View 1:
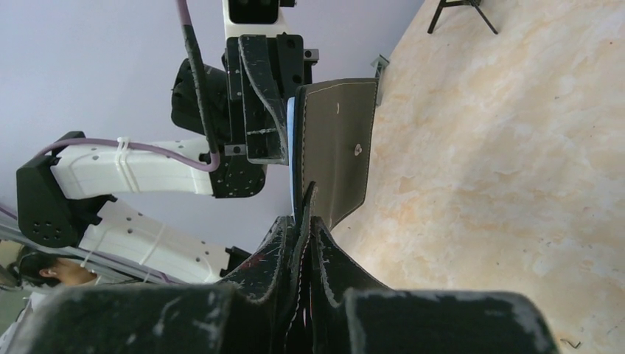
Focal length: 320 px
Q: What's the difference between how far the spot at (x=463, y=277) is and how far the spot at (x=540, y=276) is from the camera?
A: 5.9 centimetres
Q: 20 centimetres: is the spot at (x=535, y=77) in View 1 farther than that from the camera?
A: Yes
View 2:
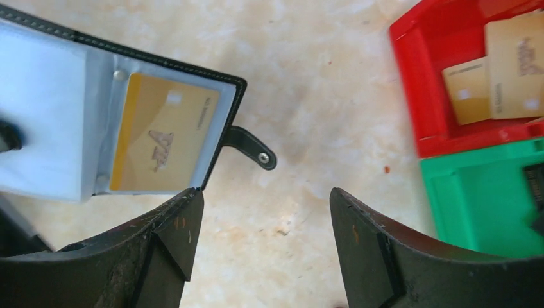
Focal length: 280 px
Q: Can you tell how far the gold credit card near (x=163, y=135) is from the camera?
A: 17.6 centimetres
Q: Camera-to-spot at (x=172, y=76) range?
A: 15.7 centimetres
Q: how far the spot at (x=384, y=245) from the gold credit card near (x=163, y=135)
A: 14.4 centimetres
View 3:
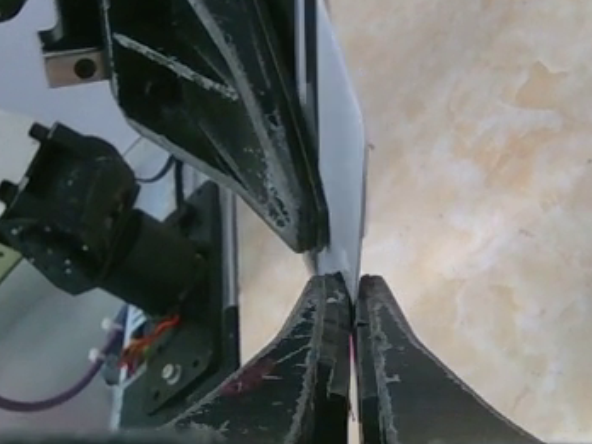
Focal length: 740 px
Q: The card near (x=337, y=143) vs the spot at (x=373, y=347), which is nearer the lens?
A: The spot at (x=373, y=347)
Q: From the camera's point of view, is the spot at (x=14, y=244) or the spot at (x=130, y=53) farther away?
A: The spot at (x=14, y=244)
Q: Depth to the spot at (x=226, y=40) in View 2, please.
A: 32.1 centimetres
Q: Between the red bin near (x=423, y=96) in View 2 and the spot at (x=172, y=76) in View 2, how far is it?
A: 19.0 centimetres
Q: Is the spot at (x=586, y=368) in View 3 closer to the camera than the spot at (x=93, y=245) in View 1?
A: Yes
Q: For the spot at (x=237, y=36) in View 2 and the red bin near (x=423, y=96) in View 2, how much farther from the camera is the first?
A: 9.6 centimetres
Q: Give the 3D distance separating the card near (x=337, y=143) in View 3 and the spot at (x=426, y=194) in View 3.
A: 27.0 centimetres
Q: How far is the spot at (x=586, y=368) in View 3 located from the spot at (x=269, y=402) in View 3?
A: 23.2 centimetres
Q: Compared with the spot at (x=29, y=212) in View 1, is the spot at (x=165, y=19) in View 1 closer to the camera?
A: No
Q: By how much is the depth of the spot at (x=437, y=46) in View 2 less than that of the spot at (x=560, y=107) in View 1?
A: 6.0 centimetres
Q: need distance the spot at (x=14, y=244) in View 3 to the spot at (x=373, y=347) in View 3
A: 41.7 centimetres
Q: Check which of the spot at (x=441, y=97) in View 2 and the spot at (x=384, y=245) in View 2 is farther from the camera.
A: The spot at (x=441, y=97) in View 2
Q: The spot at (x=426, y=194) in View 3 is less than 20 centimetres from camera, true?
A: No
